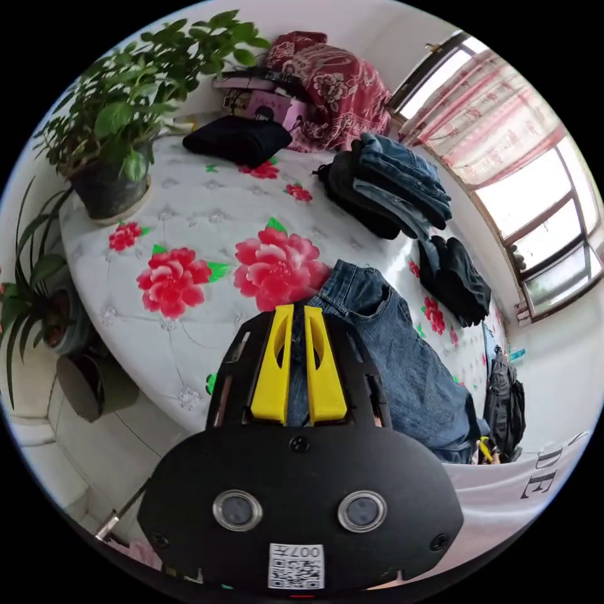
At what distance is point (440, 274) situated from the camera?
0.541 metres

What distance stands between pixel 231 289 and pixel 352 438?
0.310m

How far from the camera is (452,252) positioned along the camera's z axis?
53.8 centimetres

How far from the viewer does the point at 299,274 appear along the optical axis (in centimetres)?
37.6

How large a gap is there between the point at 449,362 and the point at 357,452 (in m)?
0.731

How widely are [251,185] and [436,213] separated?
556 millimetres

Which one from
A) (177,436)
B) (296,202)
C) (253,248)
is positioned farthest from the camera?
(296,202)

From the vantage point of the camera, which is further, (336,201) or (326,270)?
(336,201)

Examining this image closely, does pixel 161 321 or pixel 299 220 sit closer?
pixel 161 321

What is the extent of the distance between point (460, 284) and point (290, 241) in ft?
2.082

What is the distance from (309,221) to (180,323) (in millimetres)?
396

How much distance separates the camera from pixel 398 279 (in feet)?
1.742

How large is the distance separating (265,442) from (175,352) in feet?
0.878

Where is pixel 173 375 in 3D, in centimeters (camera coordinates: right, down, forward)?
(-20.5, 10.9, 21.6)

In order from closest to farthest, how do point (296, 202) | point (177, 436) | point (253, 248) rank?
point (177, 436)
point (253, 248)
point (296, 202)

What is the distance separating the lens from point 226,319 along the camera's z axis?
0.939 feet

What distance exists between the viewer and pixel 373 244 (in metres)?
0.539

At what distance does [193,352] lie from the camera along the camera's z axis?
0.243 metres

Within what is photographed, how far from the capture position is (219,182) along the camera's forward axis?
38.0cm

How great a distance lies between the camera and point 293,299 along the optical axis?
1.144ft

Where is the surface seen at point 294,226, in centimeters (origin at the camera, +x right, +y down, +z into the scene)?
(-2.8, -20.2, 42.1)

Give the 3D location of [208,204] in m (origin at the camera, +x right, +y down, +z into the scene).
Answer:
(-0.232, -0.244, 0.346)

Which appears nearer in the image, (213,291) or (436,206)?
(213,291)
